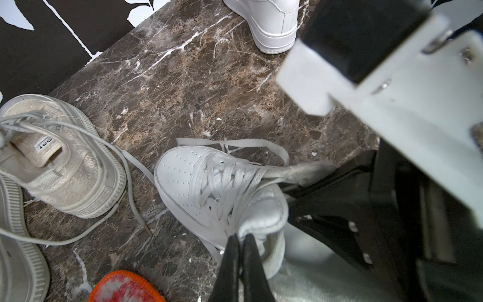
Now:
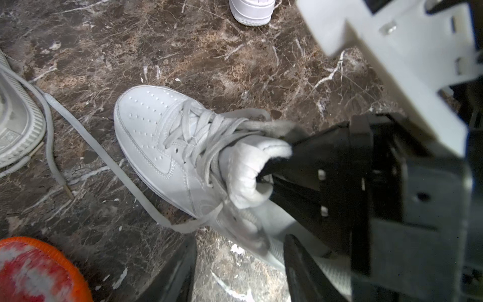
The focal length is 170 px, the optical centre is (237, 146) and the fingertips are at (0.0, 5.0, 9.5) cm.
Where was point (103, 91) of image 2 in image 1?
[161, 140]
